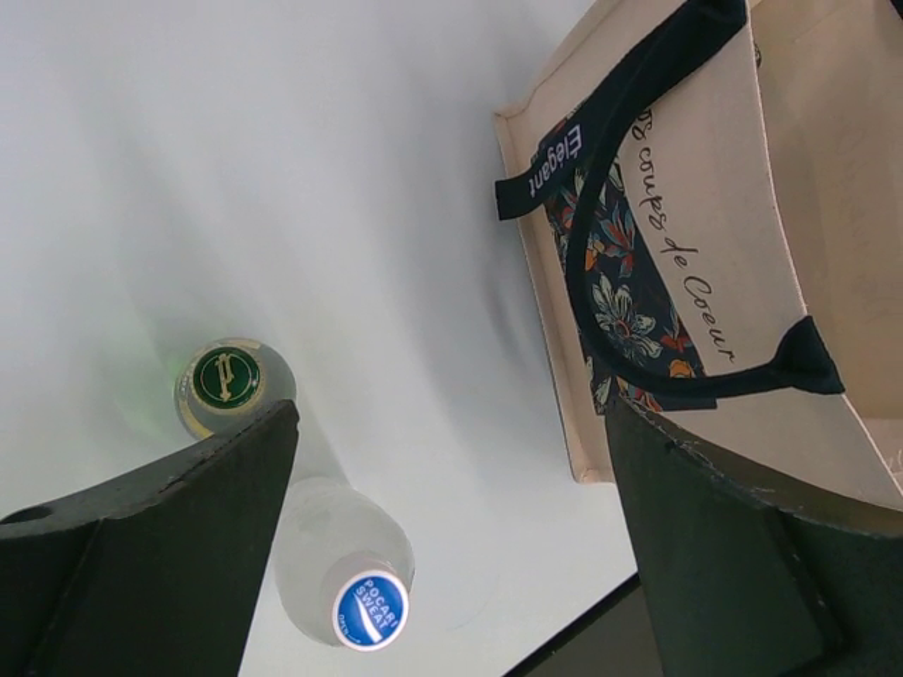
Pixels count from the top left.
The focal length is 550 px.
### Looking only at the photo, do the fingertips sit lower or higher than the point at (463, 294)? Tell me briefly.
In the photo, the fingertips appear lower than the point at (463, 294).

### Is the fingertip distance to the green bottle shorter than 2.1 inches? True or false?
false

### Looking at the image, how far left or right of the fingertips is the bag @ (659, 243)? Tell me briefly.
That's 4.8 inches to the right.

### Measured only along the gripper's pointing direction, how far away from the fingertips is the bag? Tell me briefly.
Roughly 6.7 inches.

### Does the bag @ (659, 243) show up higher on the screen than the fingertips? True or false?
True.

